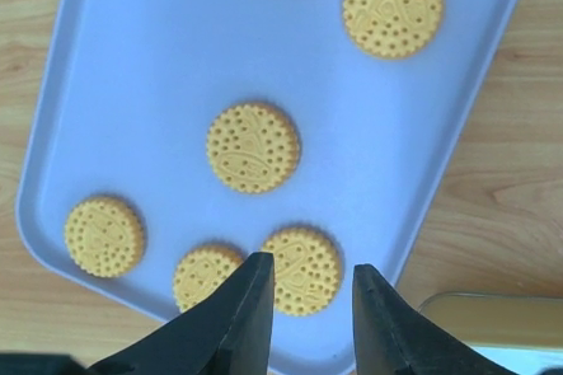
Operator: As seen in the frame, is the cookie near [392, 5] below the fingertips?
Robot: No.
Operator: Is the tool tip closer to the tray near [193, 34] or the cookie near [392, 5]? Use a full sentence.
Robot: Of the tray near [193, 34] and the cookie near [392, 5], the manipulator's fingertips sit nearer to the cookie.
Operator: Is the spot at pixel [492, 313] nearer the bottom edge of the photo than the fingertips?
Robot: Yes.
